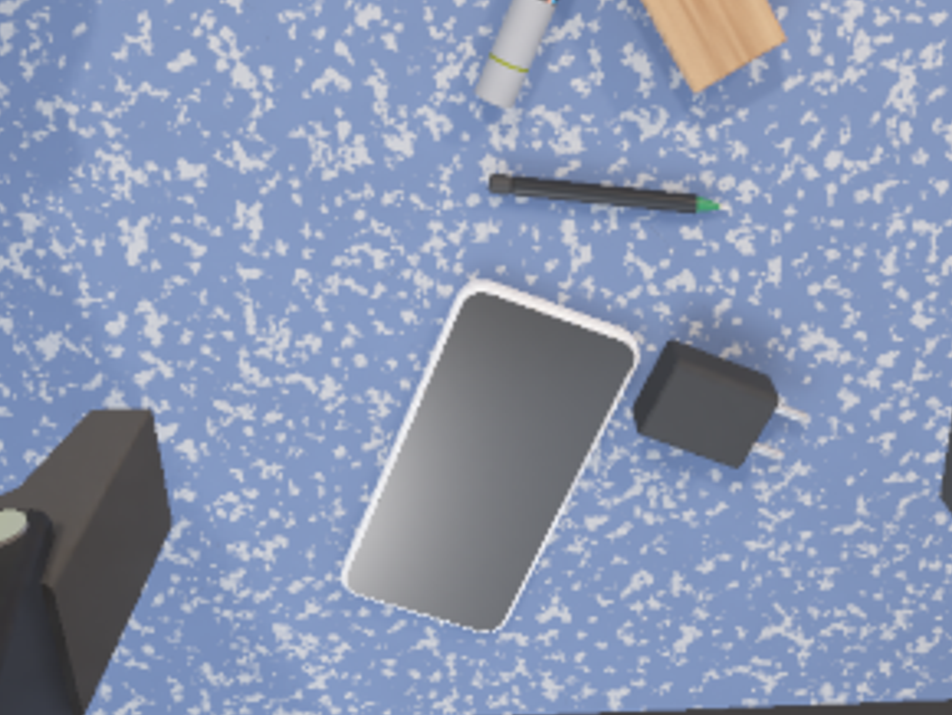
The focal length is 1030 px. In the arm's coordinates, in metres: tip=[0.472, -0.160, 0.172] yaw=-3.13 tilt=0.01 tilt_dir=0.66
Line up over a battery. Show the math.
Battery: pixel (523, 31)
Spot straight below the gripper: (510, 37)
Gap right in the picture: about 0.004 m
Gap up in the picture: about 0.002 m
Picture right, in the arm's axes = (cos(yaw), sin(yaw)) = (cos(-3.13), sin(-3.13)) = (-1.000, -0.012)
Picture up, in the arm's axes = (-sin(yaw), cos(yaw)) = (0.012, -1.000)
Move = gap right * picture right + gap up * picture up = 0.004 * (-1.000, -0.012) + 0.002 * (0.012, -1.000) = (-0.004, -0.002) m
Goal = tip + move = (0.472, -0.160) + (-0.004, -0.002) = (0.468, -0.162) m
Distance to move = sqrt((-0.004)^2 + (-0.002)^2) = 0.004 m
Lined up to begin with (within 0.02 m)? 0.004 < 0.02, so yes
